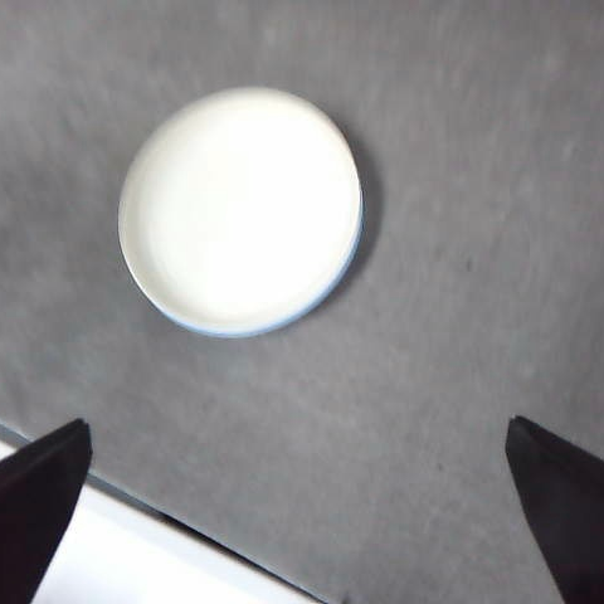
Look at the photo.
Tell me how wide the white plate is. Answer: 20.6 centimetres
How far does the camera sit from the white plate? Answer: 48.1 centimetres
